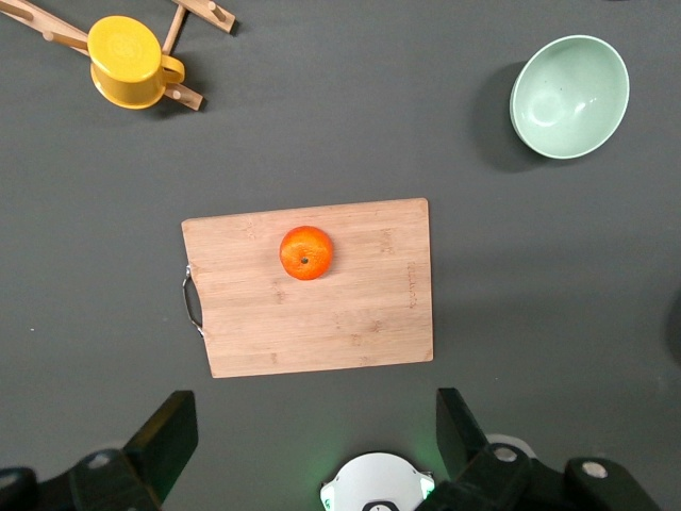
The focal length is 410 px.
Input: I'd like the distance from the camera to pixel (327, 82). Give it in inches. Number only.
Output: 20.4
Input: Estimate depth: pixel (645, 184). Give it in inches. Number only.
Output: 21.8
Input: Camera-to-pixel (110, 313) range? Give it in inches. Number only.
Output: 23.6
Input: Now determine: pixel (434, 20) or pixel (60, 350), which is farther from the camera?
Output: pixel (60, 350)
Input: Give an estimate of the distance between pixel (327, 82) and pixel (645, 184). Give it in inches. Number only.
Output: 17.6
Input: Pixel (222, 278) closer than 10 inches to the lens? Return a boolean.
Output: false
